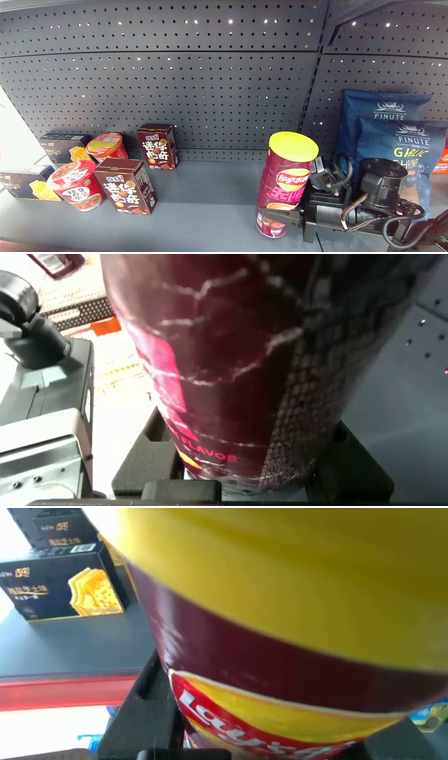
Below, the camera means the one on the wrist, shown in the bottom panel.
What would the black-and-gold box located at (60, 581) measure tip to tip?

6.1 in

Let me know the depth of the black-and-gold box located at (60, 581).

14.9 in

